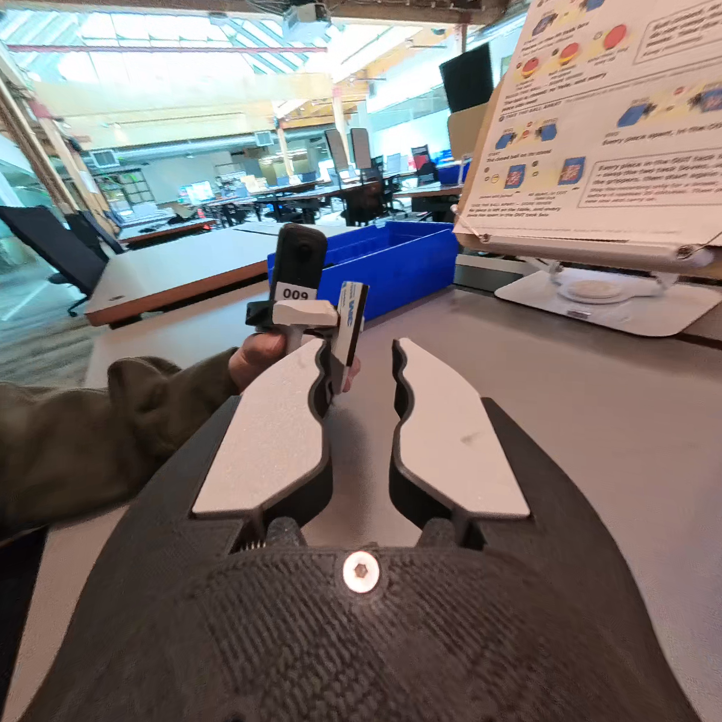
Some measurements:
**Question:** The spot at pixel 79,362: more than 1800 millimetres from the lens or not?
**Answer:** Yes

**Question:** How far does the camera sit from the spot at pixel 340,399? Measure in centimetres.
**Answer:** 33.0

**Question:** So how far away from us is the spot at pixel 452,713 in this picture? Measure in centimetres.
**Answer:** 3.7

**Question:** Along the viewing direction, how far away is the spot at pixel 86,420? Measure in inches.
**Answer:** 10.7

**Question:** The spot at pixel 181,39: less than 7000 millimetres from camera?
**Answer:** Yes

